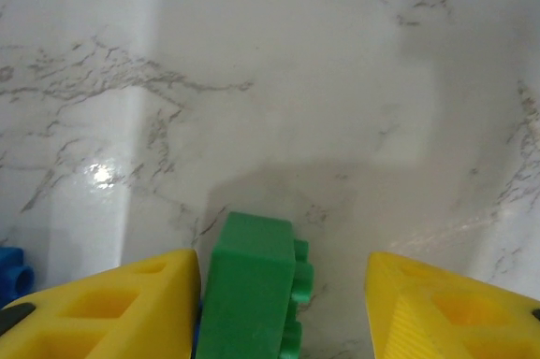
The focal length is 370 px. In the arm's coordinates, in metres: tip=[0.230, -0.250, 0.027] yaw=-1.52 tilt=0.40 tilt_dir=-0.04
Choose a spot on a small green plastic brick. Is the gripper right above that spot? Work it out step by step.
Small green plastic brick: at (248, 293)
Going straight down, the gripper lands at: (283, 269)
Error right in the image ≈ -0.009 m
Error up in the image ≈ 0.002 m
Image right, in the arm's axes = (cos(yaw), sin(yaw)) = (cos(-1.52), sin(-1.52)) = (0.051, -0.999)
Image up, in the arm's axes = (-sin(yaw), cos(yaw)) = (0.999, 0.051)
Move = error right × image right + error up × image up = -0.009 × (0.051, -0.999) + 0.002 × (0.999, 0.051) = (0.002, 0.009) m
Goal = tip + move = (0.230, -0.250) + (0.002, 0.009) = (0.232, -0.241) m
Distance to move = √(0.002² + 0.009²) = 0.009 m
Lined up (within 0.02 m)? 0.009 < 0.02, so yes
